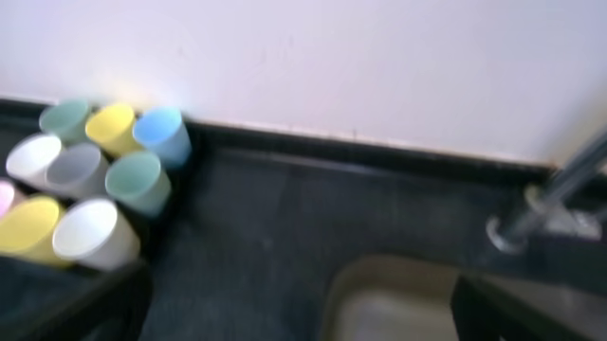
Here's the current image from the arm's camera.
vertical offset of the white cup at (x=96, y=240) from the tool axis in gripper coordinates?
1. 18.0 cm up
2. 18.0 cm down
2. 18.0 cm down
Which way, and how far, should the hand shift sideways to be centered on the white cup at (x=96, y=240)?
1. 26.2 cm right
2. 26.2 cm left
2. 26.2 cm left
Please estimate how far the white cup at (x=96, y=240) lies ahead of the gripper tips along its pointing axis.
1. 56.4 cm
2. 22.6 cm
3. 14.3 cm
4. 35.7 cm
2. 22.6 cm
